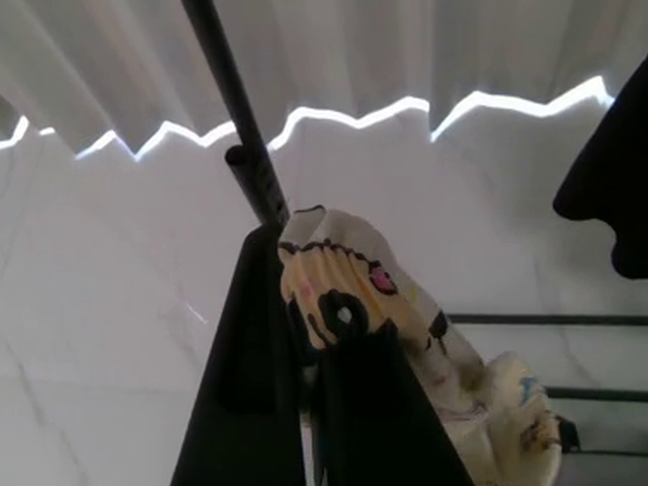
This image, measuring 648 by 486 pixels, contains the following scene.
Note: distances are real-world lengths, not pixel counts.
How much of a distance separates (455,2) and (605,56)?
14.47 inches

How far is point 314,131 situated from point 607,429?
882mm

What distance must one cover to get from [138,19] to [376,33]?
50.1 centimetres

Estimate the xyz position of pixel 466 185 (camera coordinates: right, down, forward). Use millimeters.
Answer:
(311, -128, 1315)

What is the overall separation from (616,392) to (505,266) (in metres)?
0.30

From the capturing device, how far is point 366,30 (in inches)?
47.13

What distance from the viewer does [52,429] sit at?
1.22 m

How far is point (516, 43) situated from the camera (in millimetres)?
1227

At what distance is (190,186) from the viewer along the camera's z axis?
140.9 centimetres

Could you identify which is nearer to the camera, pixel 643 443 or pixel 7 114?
pixel 643 443

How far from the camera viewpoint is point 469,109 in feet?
4.52

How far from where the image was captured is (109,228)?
4.602 ft

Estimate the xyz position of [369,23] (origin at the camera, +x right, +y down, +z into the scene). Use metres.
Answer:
(0.089, -0.448, 1.178)

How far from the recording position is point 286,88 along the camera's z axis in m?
1.36

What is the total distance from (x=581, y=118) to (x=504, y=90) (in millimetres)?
175

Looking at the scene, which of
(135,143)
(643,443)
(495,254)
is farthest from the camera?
(135,143)

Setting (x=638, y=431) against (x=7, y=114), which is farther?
(x=7, y=114)

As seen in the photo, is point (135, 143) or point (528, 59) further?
point (135, 143)

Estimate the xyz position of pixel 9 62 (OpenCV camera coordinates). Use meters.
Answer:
(-0.741, -0.428, 1.237)

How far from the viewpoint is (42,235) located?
1.42 m

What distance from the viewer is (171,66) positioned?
4.176 ft

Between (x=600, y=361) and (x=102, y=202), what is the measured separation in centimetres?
119.1

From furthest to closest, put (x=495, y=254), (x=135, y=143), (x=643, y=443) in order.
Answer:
(x=135, y=143) > (x=495, y=254) > (x=643, y=443)
